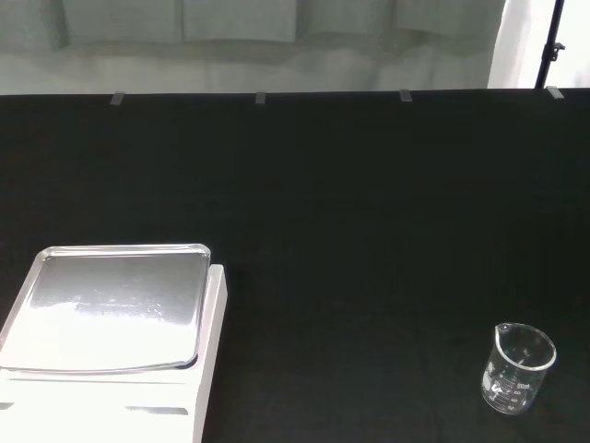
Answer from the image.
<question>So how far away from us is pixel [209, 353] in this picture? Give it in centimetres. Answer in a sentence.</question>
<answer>From where the picture was taken, pixel [209, 353] is about 56.3 centimetres away.</answer>
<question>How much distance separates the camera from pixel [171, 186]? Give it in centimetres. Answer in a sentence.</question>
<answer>Relative to the camera, pixel [171, 186] sits at a depth of 83.4 centimetres.</answer>
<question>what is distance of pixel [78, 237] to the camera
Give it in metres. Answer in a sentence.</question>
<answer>The distance from the camera to pixel [78, 237] is 0.748 metres.</answer>
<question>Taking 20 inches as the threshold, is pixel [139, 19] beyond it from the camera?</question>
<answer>Yes.</answer>
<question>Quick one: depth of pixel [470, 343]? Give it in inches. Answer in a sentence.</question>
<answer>The range from the camera to pixel [470, 343] is 24.3 inches.</answer>
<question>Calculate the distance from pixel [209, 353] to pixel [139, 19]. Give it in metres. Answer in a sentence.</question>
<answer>From pixel [209, 353] to pixel [139, 19] it is 0.845 metres.</answer>
